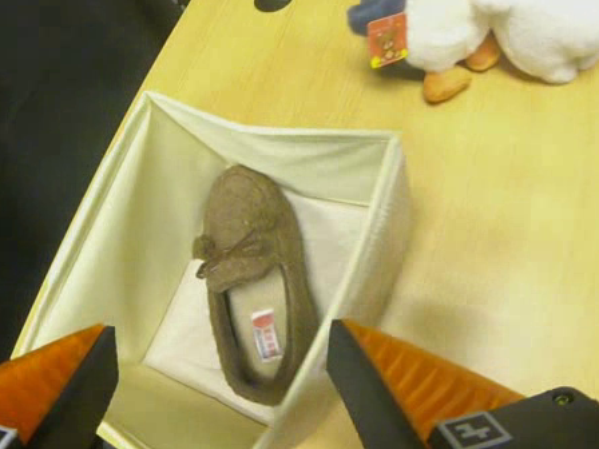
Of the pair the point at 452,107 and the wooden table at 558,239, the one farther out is the point at 452,107.
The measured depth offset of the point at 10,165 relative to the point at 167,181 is 39.0 centimeters.
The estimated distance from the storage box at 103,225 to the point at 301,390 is 19.4 centimeters.
